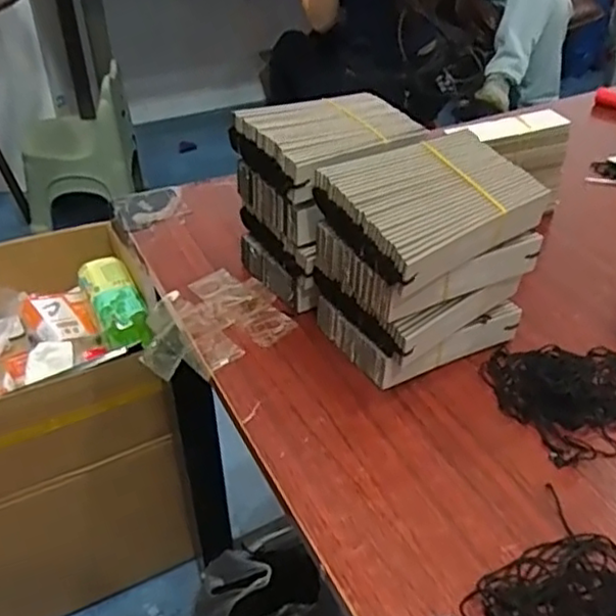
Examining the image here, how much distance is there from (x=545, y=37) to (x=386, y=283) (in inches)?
84.76

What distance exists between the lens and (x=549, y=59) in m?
2.30

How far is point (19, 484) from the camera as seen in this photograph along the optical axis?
34.91 inches

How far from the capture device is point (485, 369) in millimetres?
521

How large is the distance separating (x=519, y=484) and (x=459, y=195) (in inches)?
7.71

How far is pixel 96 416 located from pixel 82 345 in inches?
8.12

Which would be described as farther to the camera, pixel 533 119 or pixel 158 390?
pixel 158 390

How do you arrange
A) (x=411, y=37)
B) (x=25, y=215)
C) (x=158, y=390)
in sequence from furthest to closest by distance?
(x=25, y=215)
(x=411, y=37)
(x=158, y=390)

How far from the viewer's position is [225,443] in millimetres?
1252

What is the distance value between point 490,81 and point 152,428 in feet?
5.72

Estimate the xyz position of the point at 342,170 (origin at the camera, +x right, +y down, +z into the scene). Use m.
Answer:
(0.025, -0.097, 0.468)

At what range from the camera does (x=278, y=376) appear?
51.7 cm

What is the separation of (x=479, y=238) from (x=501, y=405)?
0.13 meters

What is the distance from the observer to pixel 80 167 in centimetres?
185.1

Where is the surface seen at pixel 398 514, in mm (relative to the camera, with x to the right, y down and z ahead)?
(58, 131, 424)

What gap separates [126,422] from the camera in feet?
2.99

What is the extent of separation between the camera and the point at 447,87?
1.73 metres

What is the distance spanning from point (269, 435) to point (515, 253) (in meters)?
0.22

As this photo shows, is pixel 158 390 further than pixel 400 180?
Yes

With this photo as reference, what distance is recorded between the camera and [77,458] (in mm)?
909

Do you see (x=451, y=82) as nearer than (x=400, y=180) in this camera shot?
No

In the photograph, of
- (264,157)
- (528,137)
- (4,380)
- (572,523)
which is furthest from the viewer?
(4,380)

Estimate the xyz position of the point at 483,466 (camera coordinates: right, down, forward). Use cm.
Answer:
(12.0, 10.8, 45.4)
